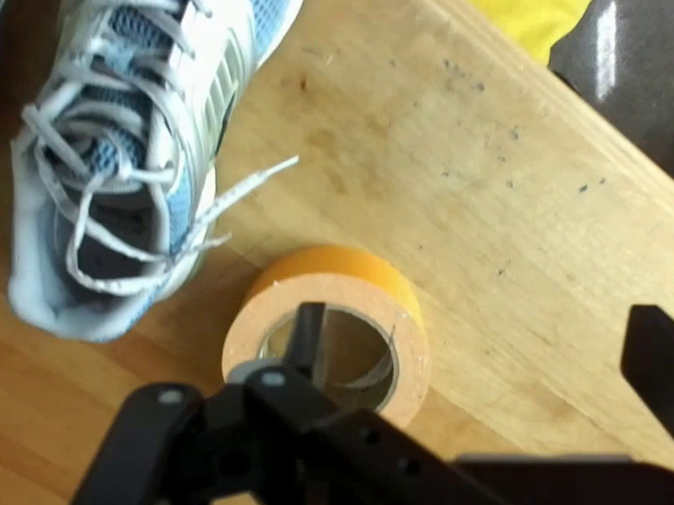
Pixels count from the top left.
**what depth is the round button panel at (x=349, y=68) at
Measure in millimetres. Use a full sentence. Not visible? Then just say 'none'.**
none

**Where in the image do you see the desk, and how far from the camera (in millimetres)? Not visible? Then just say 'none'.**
(x=526, y=238), 351 mm

